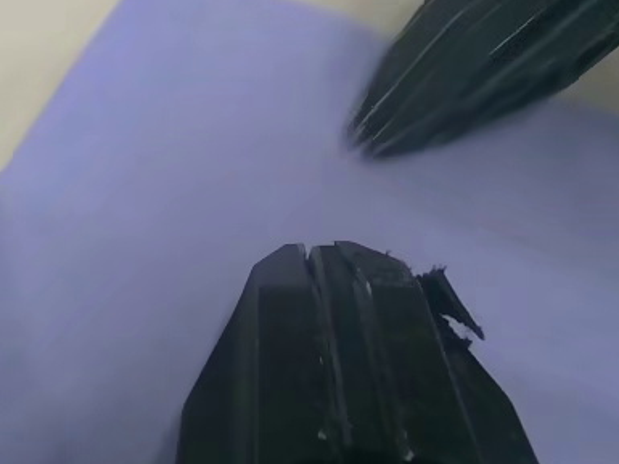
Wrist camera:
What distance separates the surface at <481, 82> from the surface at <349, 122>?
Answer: 2.6 cm
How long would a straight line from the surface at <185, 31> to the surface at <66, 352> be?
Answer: 6.9 cm
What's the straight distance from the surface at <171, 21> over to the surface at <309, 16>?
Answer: 2.8 cm
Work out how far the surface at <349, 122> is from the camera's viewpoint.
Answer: 11.9 cm
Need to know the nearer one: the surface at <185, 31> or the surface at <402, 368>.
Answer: the surface at <402, 368>
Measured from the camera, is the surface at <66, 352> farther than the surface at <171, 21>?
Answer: no
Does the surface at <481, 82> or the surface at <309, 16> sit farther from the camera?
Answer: the surface at <309, 16>
